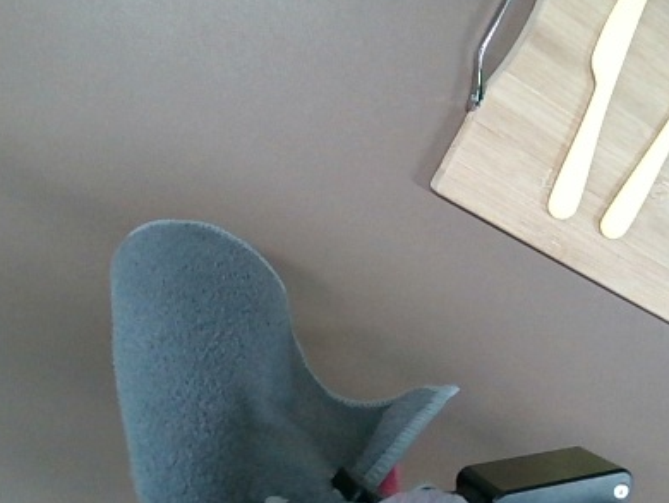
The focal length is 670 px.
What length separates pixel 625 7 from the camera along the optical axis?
0.485m

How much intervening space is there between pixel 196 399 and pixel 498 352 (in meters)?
0.389

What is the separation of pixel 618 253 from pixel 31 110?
0.446 m

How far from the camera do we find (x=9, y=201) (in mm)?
447

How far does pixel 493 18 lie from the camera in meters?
0.475

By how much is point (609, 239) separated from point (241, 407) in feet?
1.365

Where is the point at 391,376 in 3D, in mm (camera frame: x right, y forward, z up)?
(47, 534, -102)

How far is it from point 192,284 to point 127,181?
0.837 ft

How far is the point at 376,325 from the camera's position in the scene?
20.44 inches

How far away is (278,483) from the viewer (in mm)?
198

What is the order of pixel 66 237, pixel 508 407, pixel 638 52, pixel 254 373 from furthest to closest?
pixel 508 407 > pixel 638 52 > pixel 66 237 > pixel 254 373

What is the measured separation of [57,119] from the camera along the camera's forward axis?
0.439 metres

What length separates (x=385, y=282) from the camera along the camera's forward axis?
1.679 feet

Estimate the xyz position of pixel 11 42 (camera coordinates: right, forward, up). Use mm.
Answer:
(-198, 424, 127)

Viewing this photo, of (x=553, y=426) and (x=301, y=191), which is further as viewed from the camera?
(x=553, y=426)

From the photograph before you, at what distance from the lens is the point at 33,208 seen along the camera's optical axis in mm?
451

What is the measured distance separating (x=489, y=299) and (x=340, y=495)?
0.350 m

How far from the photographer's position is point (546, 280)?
53.7cm

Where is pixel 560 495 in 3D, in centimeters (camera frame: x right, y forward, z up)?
(8.7, 24.5, -9.3)

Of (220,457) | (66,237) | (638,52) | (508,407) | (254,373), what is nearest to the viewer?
(220,457)

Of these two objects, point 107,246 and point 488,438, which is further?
point 488,438

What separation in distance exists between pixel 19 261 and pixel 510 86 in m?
0.363

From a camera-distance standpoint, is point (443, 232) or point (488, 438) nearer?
point (443, 232)
